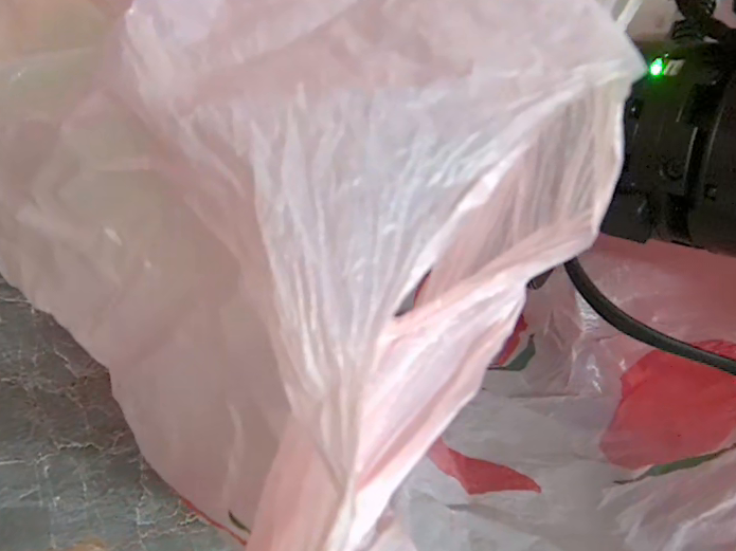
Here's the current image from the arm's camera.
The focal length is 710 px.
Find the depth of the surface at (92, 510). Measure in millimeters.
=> I'd estimate 226 millimeters.
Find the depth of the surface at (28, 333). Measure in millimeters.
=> I'd estimate 238 millimeters.
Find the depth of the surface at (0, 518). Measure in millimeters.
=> I'd estimate 208 millimeters.
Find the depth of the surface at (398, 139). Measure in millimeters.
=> I'd estimate 99 millimeters.
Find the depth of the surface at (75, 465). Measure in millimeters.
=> I'd estimate 228 millimeters.
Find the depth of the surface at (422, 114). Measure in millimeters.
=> I'd estimate 102 millimeters.
